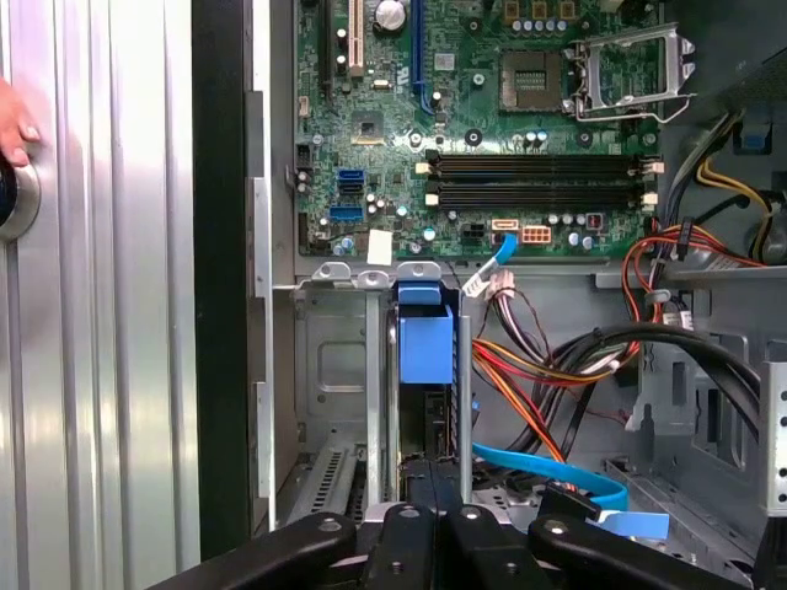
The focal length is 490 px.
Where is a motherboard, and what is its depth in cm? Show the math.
Position in the image: (444, 138)
Endpoints: (296, 129), (658, 129)
Size in pixels = 658 - 296 = 362 px
Real size ~ 24.7 cm
Depth = focal length * real size / size in pixels = 490 * 24.7 / 362 = 33.4 cm
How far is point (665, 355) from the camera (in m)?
0.292
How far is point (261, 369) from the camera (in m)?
0.188
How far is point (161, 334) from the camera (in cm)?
35.8
